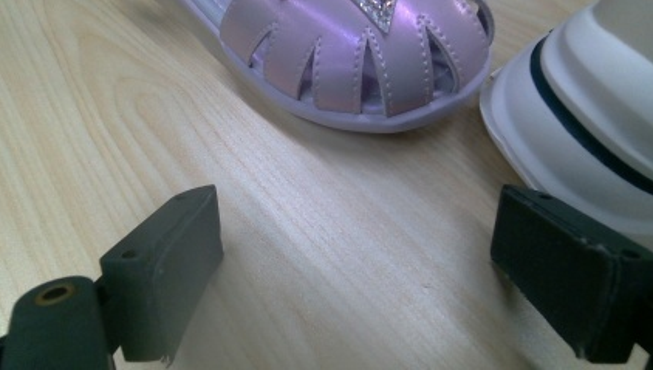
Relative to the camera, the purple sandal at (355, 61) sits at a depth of 9.8 cm.
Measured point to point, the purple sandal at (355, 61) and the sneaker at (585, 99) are 5.9 cm apart.
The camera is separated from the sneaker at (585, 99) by 8.1 cm.
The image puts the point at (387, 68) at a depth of 9.7 cm.
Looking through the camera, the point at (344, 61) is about 9.8 cm away.
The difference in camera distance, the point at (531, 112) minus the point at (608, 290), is 3.5 cm.
